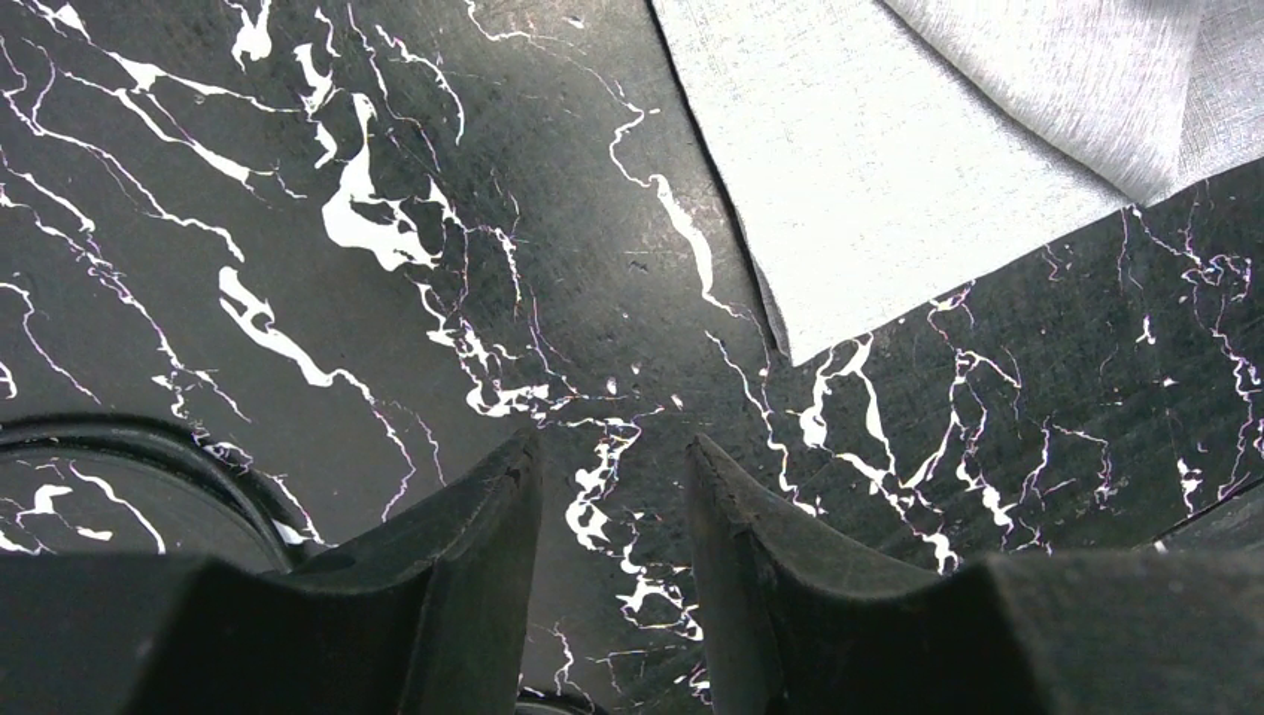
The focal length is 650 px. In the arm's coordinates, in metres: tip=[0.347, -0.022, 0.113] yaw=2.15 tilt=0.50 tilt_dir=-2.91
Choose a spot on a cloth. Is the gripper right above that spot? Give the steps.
Cloth: at (932, 130)
Where the gripper would land: (565, 305)
Error right in the image ≈ 0.135 m
Error up in the image ≈ 0.060 m
Image right, in the arm's axes = (cos(yaw), sin(yaw)) = (cos(2.15), sin(2.15)) = (-0.547, 0.837)
Image up, in the arm's axes = (-sin(yaw), cos(yaw)) = (-0.837, -0.547)
Move = error right * image right + error up * image up = 0.135 * (-0.547, 0.837) + 0.060 * (-0.837, -0.547) = (-0.124, 0.080) m
New position = tip + move = (0.347, -0.022) + (-0.124, 0.080) = (0.223, 0.058) m
Distance to move = sqrt((-0.124)^2 + 0.080^2) = 0.148 m
Lined up (within 0.02 m)? 0.148 >= 0.02, so no
